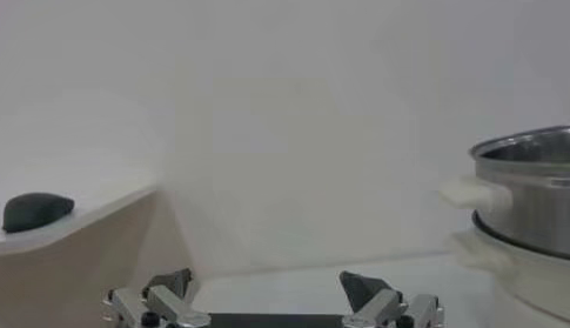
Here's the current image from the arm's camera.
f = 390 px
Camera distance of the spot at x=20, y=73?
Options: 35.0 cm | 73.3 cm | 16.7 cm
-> 73.3 cm
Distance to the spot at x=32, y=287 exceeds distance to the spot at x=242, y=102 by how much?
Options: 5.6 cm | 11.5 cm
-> 11.5 cm
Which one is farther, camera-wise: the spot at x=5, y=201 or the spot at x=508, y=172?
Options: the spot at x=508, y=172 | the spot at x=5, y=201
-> the spot at x=5, y=201
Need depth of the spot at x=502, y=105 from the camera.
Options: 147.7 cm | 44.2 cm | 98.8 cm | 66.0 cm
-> 66.0 cm
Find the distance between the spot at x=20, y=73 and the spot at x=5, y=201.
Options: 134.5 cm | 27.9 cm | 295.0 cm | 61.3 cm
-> 27.9 cm
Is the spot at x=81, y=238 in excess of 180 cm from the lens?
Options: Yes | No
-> No
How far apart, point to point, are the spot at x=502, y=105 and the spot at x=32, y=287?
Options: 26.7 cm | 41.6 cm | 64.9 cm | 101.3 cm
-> 101.3 cm
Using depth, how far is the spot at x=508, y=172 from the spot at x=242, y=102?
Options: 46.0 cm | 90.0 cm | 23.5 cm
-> 46.0 cm
